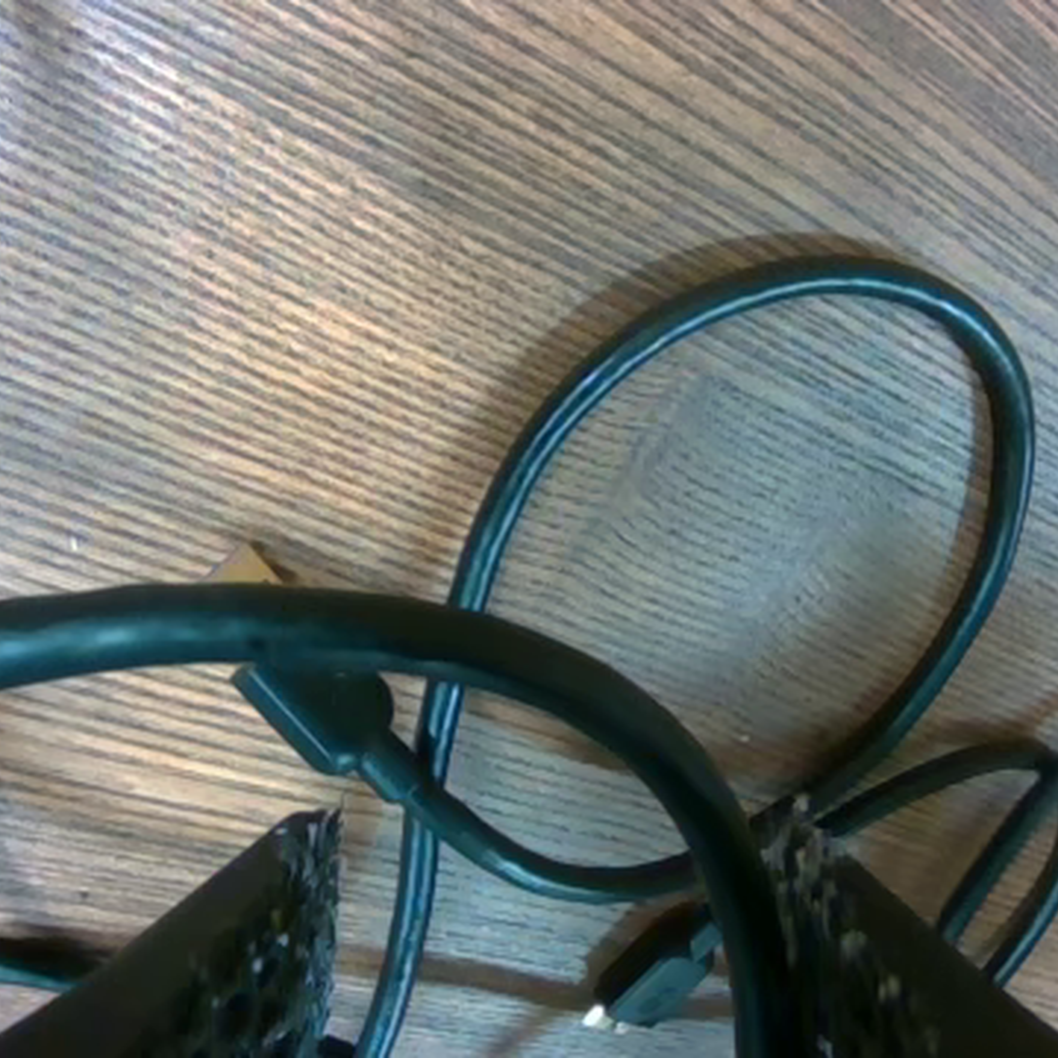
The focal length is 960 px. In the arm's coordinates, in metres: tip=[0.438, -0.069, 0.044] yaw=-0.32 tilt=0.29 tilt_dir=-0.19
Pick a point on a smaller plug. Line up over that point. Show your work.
Smaller plug: at (659, 971)
Going straight down, the gripper lands at: (461, 620)
Gap right in the image ≈ 0.036 m
Gap up in the image ≈ -0.084 m
Image right, in the arm's axes = (cos(yaw), sin(yaw)) = (cos(-0.32), sin(-0.32)) = (0.949, -0.315)
Image up, in the arm's axes = (-sin(yaw), cos(yaw)) = (0.315, 0.949)
Move = gap right × image right + gap up × image up = 0.036 × (0.949, -0.315) + (-0.084) × (0.315, 0.949) = (0.008, -0.091) m
Target = tip + move = (0.438, -0.069) + (0.008, -0.091) = (0.446, -0.160) m
Distance to move = √(0.008² + (-0.091)²) = 0.091 m
Lined up before moving (within 0.02 m)? 0.091 ≥ 0.02, so no
